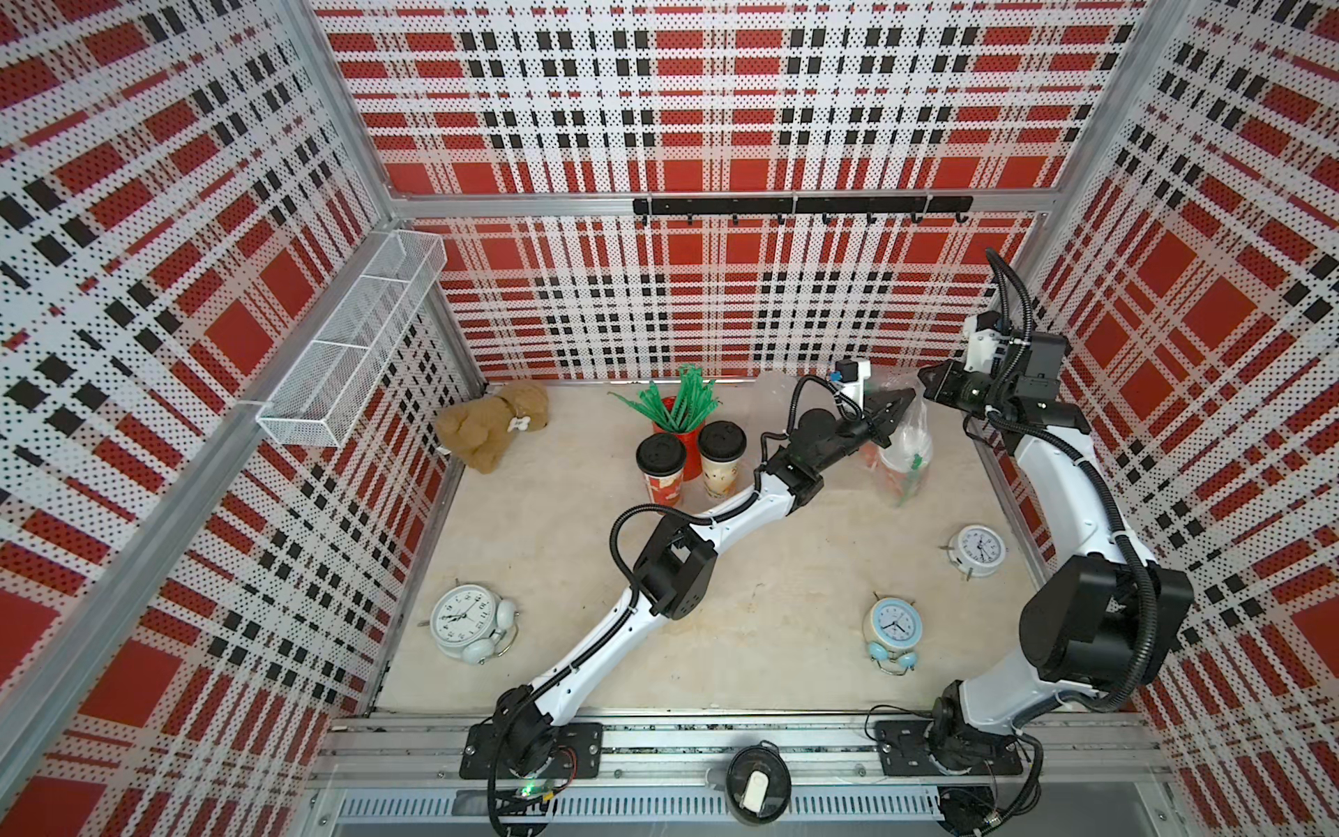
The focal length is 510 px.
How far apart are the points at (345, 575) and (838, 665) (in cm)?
80.2
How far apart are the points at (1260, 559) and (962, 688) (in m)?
0.378
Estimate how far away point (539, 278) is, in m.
1.051
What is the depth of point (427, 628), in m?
0.821
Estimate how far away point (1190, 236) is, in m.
0.691
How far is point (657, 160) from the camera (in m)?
0.867
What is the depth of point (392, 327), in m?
0.747
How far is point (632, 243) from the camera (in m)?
0.995
